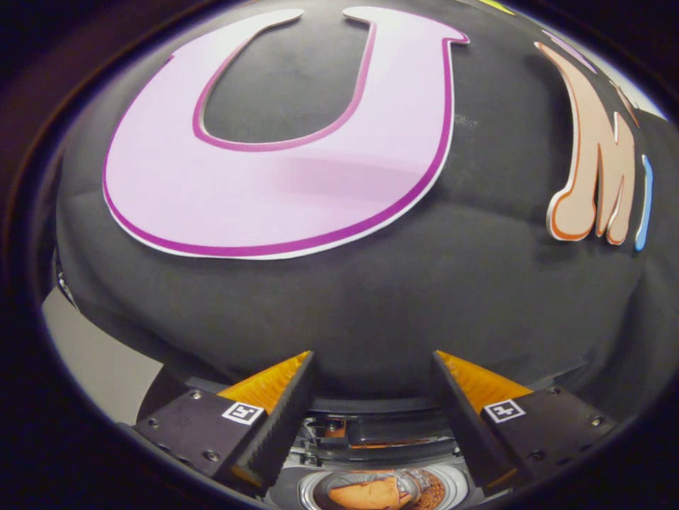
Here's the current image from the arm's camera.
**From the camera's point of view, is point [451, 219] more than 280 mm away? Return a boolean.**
False

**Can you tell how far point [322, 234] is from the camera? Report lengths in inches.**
5.4 in

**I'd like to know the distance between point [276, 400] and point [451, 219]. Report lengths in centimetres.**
15.2 cm

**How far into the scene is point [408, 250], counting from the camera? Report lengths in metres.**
0.137 m

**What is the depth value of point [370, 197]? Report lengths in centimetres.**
13.1 cm

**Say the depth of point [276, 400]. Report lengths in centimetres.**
8.6 cm

